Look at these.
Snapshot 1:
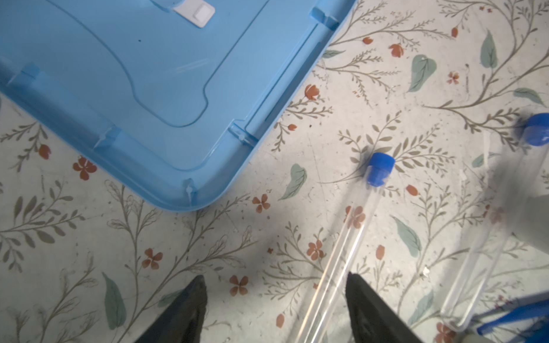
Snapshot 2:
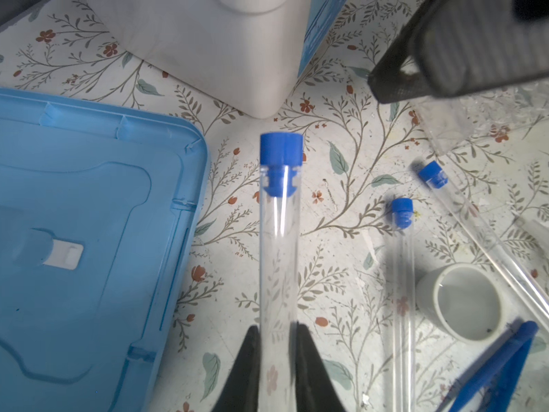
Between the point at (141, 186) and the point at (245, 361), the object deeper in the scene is the point at (141, 186).
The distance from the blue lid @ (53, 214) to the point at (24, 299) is 63 millimeters.
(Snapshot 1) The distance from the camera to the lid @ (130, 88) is 145 millimeters.
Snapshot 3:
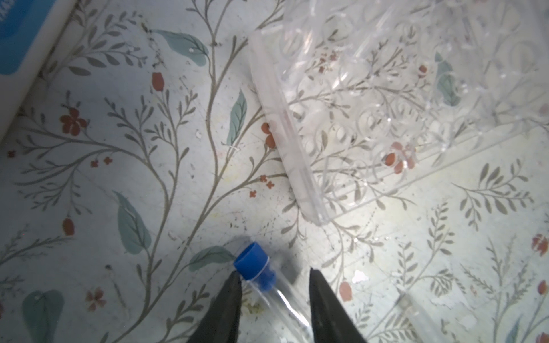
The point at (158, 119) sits 105 millimeters from the camera.
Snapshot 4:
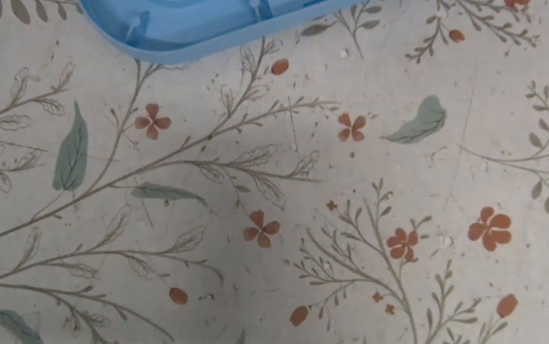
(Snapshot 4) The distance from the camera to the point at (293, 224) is 180 millimeters.
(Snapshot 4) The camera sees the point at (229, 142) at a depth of 187 millimeters.
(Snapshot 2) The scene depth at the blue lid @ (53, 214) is 194 millimeters.
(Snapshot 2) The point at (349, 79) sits 233 millimeters from the camera.
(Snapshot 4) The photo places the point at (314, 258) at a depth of 178 millimeters.
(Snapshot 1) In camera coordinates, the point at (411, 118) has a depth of 153 millimeters.
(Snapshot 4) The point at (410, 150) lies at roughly 188 millimeters from the camera.
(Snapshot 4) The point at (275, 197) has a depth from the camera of 183 millimeters.
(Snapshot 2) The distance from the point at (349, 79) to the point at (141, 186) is 219 millimeters.
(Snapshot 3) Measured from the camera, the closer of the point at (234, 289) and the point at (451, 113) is the point at (234, 289).
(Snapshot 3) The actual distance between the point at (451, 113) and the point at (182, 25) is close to 164 millimeters.
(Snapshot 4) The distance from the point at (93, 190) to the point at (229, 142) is 60 millimeters.
